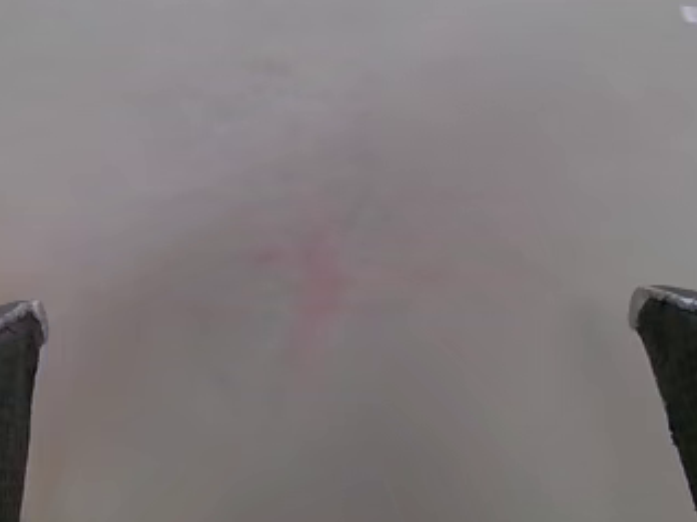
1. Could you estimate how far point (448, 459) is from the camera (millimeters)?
113 millimeters.
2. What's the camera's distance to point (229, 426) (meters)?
That's 0.113 meters.
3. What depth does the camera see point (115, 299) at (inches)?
Maybe 4.8 inches.
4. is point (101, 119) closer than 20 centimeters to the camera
Yep
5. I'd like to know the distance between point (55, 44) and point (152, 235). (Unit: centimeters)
Best guess: 4.7 centimeters.
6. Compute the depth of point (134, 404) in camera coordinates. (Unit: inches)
Roughly 4.4 inches from the viewpoint.
